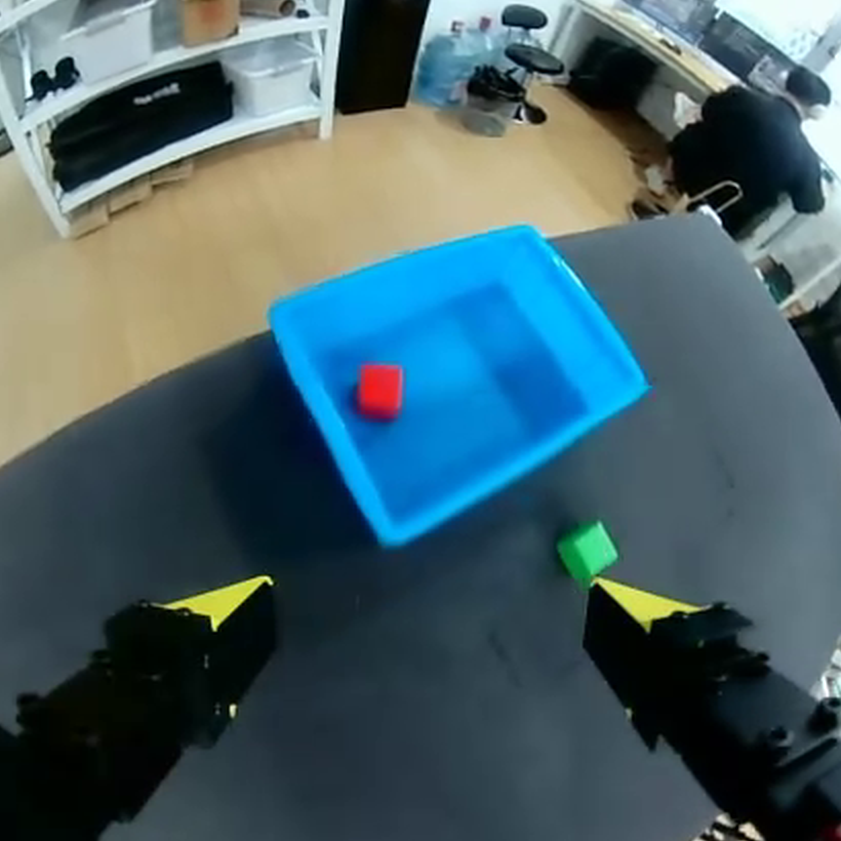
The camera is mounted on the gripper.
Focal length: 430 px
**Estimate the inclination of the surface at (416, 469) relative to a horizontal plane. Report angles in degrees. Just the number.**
1

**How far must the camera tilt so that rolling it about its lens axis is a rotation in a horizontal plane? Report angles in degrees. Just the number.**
23

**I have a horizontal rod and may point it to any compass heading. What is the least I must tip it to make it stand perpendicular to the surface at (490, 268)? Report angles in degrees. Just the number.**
3

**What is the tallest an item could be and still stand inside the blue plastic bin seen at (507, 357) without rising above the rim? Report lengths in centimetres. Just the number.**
7.0

